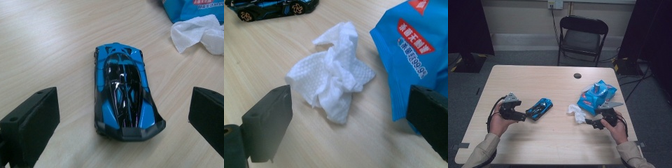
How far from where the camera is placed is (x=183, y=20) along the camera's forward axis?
29.4 centimetres

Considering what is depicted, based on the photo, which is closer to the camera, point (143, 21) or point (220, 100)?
point (220, 100)

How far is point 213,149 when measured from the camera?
17.0cm

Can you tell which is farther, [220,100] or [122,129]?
[122,129]

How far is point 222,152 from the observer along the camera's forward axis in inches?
2.81

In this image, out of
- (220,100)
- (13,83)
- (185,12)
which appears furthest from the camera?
(185,12)

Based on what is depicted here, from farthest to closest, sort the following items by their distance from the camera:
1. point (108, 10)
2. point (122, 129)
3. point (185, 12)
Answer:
point (108, 10) → point (185, 12) → point (122, 129)

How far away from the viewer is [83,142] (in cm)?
15.6

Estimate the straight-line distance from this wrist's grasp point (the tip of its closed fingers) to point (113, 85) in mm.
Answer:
51

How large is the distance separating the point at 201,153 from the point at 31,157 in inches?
6.75

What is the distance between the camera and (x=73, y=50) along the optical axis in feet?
0.771

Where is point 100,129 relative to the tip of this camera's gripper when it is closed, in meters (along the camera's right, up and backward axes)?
(-0.018, -0.033, -0.021)

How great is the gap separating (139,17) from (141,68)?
17.1 centimetres

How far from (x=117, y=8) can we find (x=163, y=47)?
0.457ft

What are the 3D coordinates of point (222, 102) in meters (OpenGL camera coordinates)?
(0.054, -0.009, -0.074)

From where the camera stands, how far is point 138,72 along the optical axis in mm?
186

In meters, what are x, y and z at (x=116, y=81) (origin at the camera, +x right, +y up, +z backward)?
(0.004, 0.003, -0.166)

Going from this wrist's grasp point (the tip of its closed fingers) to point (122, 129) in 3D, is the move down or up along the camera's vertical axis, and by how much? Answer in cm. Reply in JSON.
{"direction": "down", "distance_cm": 3.5}

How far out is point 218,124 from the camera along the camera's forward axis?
74mm

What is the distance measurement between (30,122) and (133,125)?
102mm

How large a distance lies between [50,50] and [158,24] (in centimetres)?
21.7

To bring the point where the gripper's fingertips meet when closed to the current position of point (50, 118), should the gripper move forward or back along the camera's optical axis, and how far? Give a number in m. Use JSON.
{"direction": "back", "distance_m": 0.032}

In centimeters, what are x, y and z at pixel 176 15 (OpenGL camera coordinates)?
(13.0, 14.0, -30.8)

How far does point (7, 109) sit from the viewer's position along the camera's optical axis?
165 mm

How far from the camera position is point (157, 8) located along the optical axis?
35.0 centimetres

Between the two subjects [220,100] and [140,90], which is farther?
[140,90]
